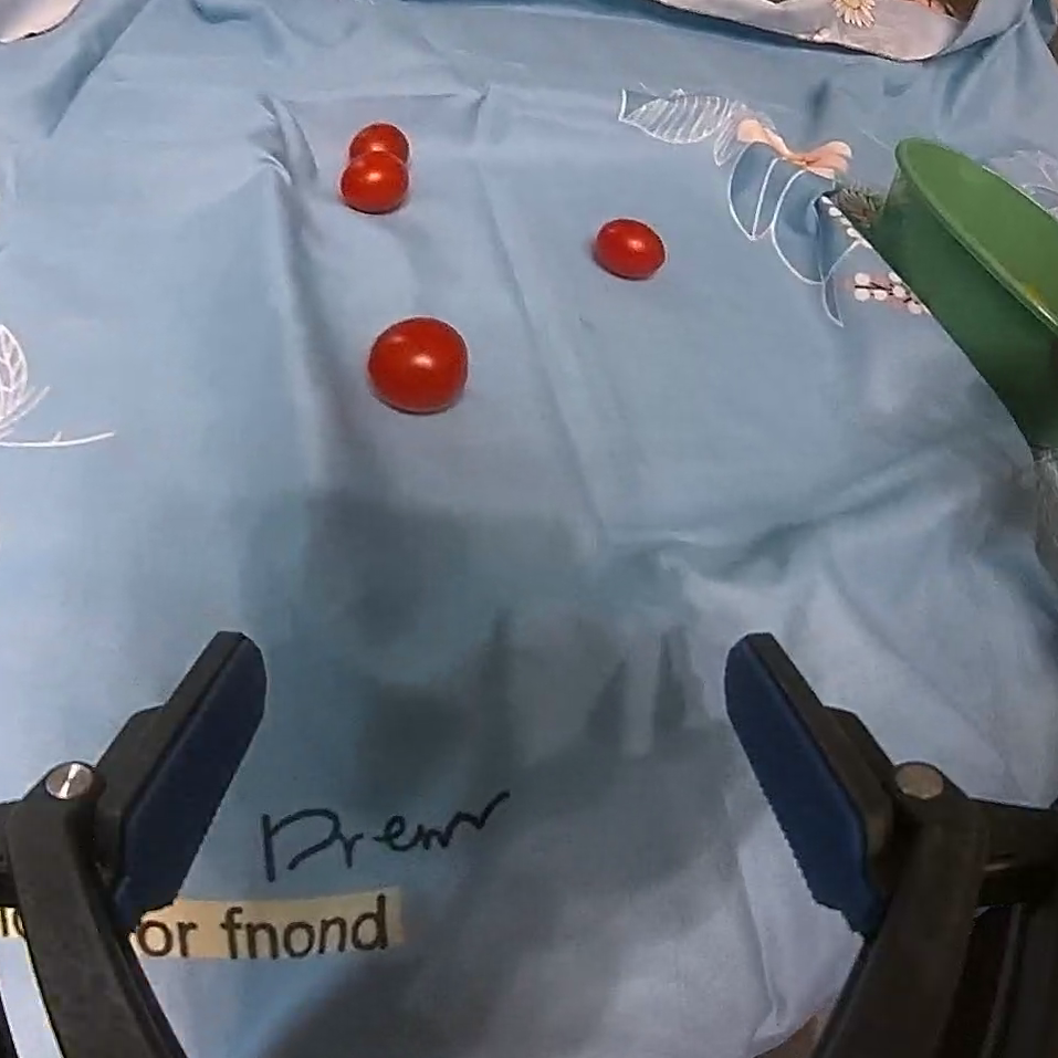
Measure the width of the red tomato at pixel (x=414, y=359) from the image. Answer: 31 mm
Between the green bowl at pixel (x=997, y=270) and the blue cloth at pixel (x=33, y=415), what's closest to the camera? Answer: the blue cloth
